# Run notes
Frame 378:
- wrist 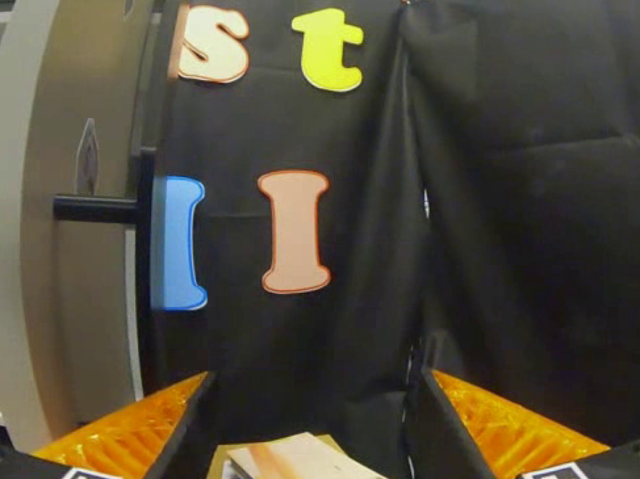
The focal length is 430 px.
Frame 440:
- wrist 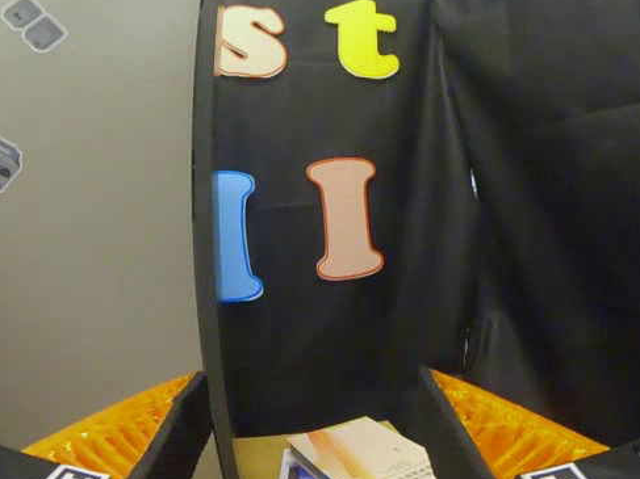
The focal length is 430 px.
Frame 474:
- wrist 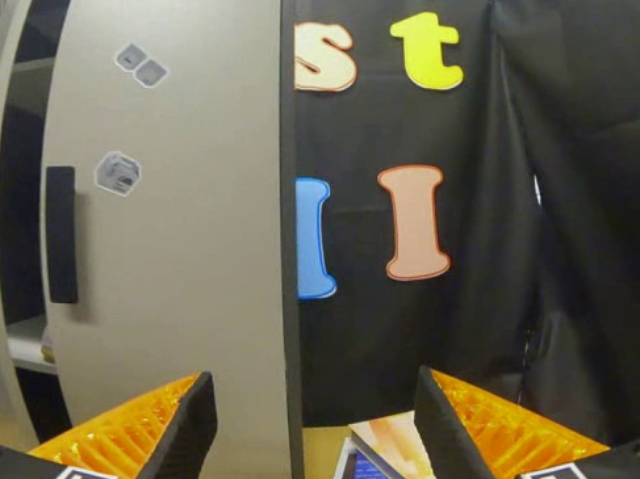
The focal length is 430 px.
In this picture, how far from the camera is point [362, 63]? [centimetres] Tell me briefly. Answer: It's roughly 102 centimetres from the lens.
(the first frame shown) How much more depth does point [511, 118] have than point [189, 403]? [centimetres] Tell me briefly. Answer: The gap is 60 centimetres.
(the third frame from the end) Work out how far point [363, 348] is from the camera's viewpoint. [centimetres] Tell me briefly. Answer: I'd estimate 104 centimetres.
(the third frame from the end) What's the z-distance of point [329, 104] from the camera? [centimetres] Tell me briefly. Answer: I'd say 100 centimetres.
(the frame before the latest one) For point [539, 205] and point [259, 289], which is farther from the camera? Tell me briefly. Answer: Point [259, 289] lies farther out.
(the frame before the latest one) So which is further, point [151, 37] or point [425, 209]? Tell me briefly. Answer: It's point [425, 209].
